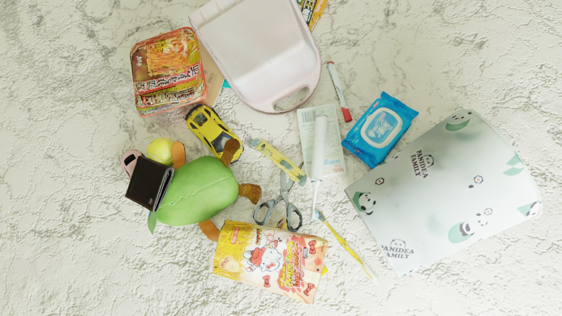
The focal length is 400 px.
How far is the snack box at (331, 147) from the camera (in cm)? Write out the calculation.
Endpoints: (315, 106), (326, 177)
Physical size ≈ 15.5 cm
Size in the image = √((326 - 315)² + (177 - 106)²) = 72 px
Distance from the camera = focal length · physical size / size in the image = 400 · 15.5 / 72 = 86.1 cm
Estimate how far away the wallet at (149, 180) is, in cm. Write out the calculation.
Endpoints: (157, 161), (139, 204)
Physical size ≈ 9.6 cm
Size in the image = √((157 - 139)² + (204 - 161)²) = 47 px
Distance from the camera = focal length · physical size / size in the image = 400 · 9.6 / 47 = 81.7 cm
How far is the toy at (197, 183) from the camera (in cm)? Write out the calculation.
Endpoints: (236, 139), (152, 233)
Physical size ≈ 26.4 cm
Size in the image = √((236 - 152)² + (233 - 139)²) = 126 px
Distance from the camera = focal length · physical size / size in the image = 400 · 26.4 / 126 = 83.8 cm
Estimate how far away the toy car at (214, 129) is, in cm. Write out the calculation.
Endpoints: (191, 108), (238, 159)
Physical size ≈ 15.3 cm
Size in the image = √((238 - 191)² + (159 - 108)²) = 69 px
Distance from the camera = focal length · physical size / size in the image = 400 · 15.3 / 69 = 88.7 cm
